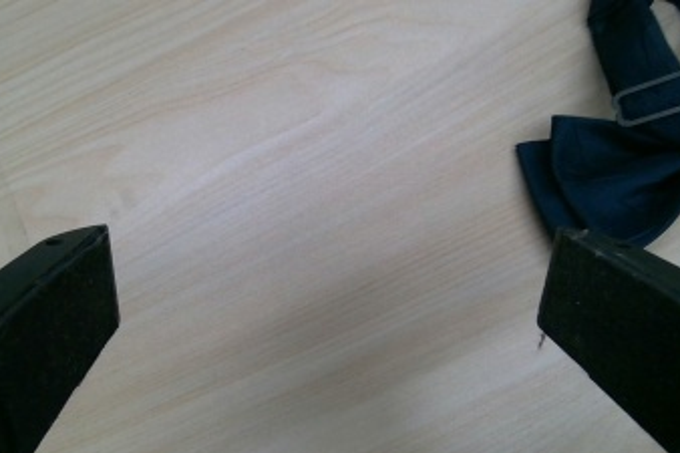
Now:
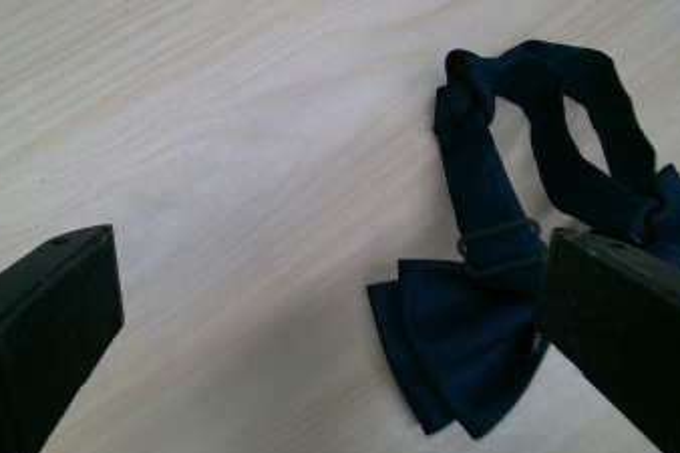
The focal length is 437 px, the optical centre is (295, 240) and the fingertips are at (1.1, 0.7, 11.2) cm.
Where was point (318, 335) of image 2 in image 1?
[469, 181]
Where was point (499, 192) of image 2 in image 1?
[657, 54]
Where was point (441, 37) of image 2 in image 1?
out of view
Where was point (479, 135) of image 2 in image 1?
[638, 14]
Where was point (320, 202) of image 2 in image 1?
[479, 76]
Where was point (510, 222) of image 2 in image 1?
[666, 76]
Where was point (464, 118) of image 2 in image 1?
[622, 4]
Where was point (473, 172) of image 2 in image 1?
[628, 42]
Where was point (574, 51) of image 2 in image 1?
out of view
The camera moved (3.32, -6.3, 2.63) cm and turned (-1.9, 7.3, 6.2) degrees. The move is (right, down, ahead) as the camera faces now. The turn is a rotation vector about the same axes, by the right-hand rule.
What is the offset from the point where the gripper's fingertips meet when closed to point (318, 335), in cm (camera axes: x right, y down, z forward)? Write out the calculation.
Match in image 1: (469, 181)
Lens distortion: small
With the camera's turn undone = (469, 181) rotated by (1.9, -7.3, -6.2) degrees = (400, 154)
Parallax in y = 154 - 335 = -181 px
Pixels from centre = 154 - 240 = -86 px
Depth = (focal length * move down - pixels from centre * move ahead) / parallax = (437 * (-6.3) - (-86) * 2.63) / (-181) = (-2753.1 - (-226.18)) / (-181) = -2526.92 / (-181) = 14.0 cm
Right of the camera = (x - centre x) * depth / focal length = (318 - 295) * 14.0 / 437 = 0.7 cm
Down from the camera = (y - centre y) * depth / focal length = (335 - 240) * 14.0 / 437 = 3.0 cm
From the fingertips = (right, down, depth) - fingertips = (0.7, 3.0, 14.0) - (1.1, 0.7, 11.2) = (-0.4, 2.3, 2.8) cm
Between the fingers? no
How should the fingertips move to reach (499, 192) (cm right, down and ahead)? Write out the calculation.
Match in image 1: (657, 54)
Lens distortion: small
With the camera's turn undone = (657, 54) rotated by (1.9, -7.3, -6.2) degrees = (556, 21)
Parallax in y = 21 - 192 = -171 px
Pixels from centre = 21 - 240 = -219 px
Depth = (focal length * move down - pixels from centre * move ahead) / parallax = (437 * (-6.3) - (-219) * 2.63) / (-171) = (-2753.1 - (-575.97)) / (-171) = -2177.13 / (-171) = 12.7 cm
Right of the camera = (x - centre x) * depth / focal length = (499 - 295) * 12.7 / 437 = 5.9 cm
Down from the camera = (y - centre y) * depth / focal length = (192 - 240) * 12.7 / 437 = -1.4 cm
From the fingertips = (right, down, depth) - fingertips = (5.9, -1.4, 12.7) - (1.1, 0.7, 11.2) = (4.8, -2.1, 1.5) cm
Between the fingers? no
